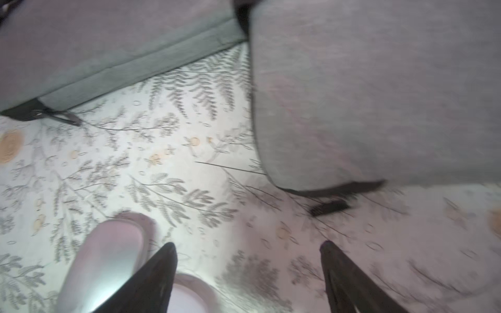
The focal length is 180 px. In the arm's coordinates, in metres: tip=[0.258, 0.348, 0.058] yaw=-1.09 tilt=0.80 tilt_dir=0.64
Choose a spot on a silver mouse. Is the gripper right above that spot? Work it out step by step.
Silver mouse: at (105, 257)
Going straight down, the gripper lands at: (258, 244)
Error right in the image: about -0.116 m
Error up in the image: about -0.010 m
Image right, in the arm's axes = (cos(yaw), sin(yaw)) = (cos(-1.09), sin(-1.09)) = (0.462, -0.887)
Image up, in the arm's axes = (-sin(yaw), cos(yaw)) = (0.887, 0.462)
Move = error right * image right + error up * image up = -0.116 * (0.462, -0.887) + (-0.010) * (0.887, 0.462) = (-0.062, 0.098) m
Target = tip + move = (0.258, 0.348) + (-0.062, 0.098) = (0.196, 0.446) m
Distance to move = sqrt((-0.062)^2 + 0.098^2) = 0.116 m
Lined up (within 0.02 m)? 0.116 >= 0.02, so no
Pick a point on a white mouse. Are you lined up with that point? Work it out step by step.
White mouse: at (187, 295)
Going straight down, the gripper lands at: (258, 244)
Error right in the image: about -0.049 m
Error up in the image: about -0.031 m
Image right, in the arm's axes = (cos(yaw), sin(yaw)) = (cos(-1.09), sin(-1.09)) = (0.462, -0.887)
Image up, in the arm's axes = (-sin(yaw), cos(yaw)) = (0.887, 0.462)
Move = error right * image right + error up * image up = -0.049 * (0.462, -0.887) + (-0.031) * (0.887, 0.462) = (-0.050, 0.029) m
Target = tip + move = (0.258, 0.348) + (-0.050, 0.029) = (0.208, 0.377) m
Distance to move = sqrt((-0.050)^2 + 0.029^2) = 0.058 m
Lined up (within 0.02 m)? 0.058 >= 0.02, so no
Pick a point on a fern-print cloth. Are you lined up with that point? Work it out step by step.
Fern-print cloth: at (168, 167)
Going straight down, the gripper lands at: (258, 244)
Error right in the image: about -0.084 m
Error up in the image: about 0.060 m
Image right, in the arm's axes = (cos(yaw), sin(yaw)) = (cos(-1.09), sin(-1.09)) = (0.462, -0.887)
Image up, in the arm's axes = (-sin(yaw), cos(yaw)) = (0.887, 0.462)
Move = error right * image right + error up * image up = -0.084 * (0.462, -0.887) + 0.060 * (0.887, 0.462) = (0.014, 0.102) m
Target = tip + move = (0.258, 0.348) + (0.014, 0.102) = (0.272, 0.450) m
Distance to move = sqrt(0.014^2 + 0.102^2) = 0.103 m
Lined up (within 0.02 m)? 0.103 >= 0.02, so no
